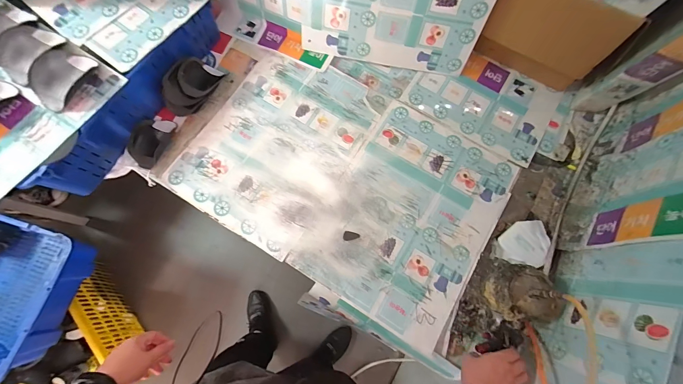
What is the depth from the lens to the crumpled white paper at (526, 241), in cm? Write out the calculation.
Opposite edges: (495, 243), (551, 243)
True size across the view ≈ 13.6 cm
Apparent size = 551 − 495 = 56 px
Focal length ≈ 310 px
Distance = focal length × true size / apparent size = 310 × 13.6 / 56 = 75.3 cm
